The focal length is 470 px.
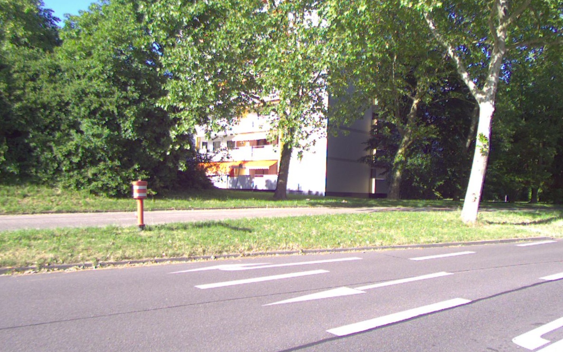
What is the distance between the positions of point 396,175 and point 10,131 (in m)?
22.9

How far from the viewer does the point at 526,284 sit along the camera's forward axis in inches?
326

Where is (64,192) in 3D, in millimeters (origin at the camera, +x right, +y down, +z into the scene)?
(-8120, 599, 17406)

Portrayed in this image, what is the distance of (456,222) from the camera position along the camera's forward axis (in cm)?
1755

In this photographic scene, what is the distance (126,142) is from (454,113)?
1307 inches

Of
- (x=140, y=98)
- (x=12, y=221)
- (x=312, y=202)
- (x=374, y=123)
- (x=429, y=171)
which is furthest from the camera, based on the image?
(x=374, y=123)

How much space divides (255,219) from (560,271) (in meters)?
8.25

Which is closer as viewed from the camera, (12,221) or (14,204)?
(12,221)

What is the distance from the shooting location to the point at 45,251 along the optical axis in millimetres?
9109

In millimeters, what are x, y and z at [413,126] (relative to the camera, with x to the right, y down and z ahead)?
(8271, -2986, 30129)

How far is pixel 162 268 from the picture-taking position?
8.98m

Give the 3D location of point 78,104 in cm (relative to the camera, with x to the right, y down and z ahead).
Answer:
(-799, -268, 1842)

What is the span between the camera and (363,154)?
45180mm

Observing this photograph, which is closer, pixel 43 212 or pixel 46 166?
pixel 43 212

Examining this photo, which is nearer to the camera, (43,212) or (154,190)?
(43,212)

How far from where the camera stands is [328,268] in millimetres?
9377

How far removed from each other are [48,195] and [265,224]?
27.6 feet

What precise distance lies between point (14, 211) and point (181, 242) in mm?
7134

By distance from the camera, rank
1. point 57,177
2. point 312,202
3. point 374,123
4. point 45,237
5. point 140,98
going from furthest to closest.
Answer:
point 374,123 > point 312,202 > point 140,98 > point 57,177 > point 45,237

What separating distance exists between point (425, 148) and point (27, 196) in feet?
102

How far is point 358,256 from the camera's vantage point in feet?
37.0

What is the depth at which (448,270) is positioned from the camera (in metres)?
9.62

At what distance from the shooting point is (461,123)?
40.9m
